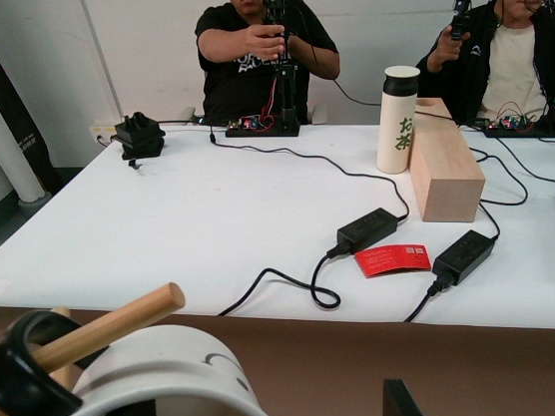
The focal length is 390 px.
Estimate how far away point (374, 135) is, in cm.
102.1
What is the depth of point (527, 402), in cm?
43.9
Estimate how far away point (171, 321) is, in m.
0.55
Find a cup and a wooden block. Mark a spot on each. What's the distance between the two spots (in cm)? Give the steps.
Cup: pixel (402, 79), depth ≈ 73.6 cm
Wooden block: pixel (448, 180), depth ≈ 66.4 cm
Difference in the image plane ≈ 21.3 cm
Depth difference = 73.6 - 66.4 = 7.2 cm
Straight-line distance = √(difference in the image plane² + depth difference²) = √(21.3² + 7.2²) = 22.5 cm
